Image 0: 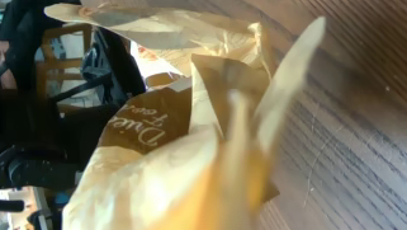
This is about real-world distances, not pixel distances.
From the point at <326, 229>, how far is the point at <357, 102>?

0.143 metres or so.

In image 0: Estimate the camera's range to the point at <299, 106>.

0.250 metres.

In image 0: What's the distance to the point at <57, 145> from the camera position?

The camera is 0.364 metres from the point at <57, 145>.

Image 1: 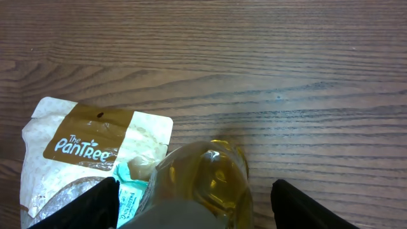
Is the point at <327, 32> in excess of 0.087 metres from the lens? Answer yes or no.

Yes.

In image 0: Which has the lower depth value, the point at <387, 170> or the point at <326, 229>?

The point at <326, 229>.

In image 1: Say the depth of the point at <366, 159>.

Approximately 0.173 metres.

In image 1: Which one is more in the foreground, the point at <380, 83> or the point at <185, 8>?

The point at <380, 83> is closest.

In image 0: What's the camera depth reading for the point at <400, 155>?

It's 0.200 metres away.

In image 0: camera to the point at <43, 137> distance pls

0.355 metres, roughly.

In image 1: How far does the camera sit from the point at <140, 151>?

It's about 0.200 metres away.

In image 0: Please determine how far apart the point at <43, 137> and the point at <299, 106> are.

Approximately 0.225 metres.

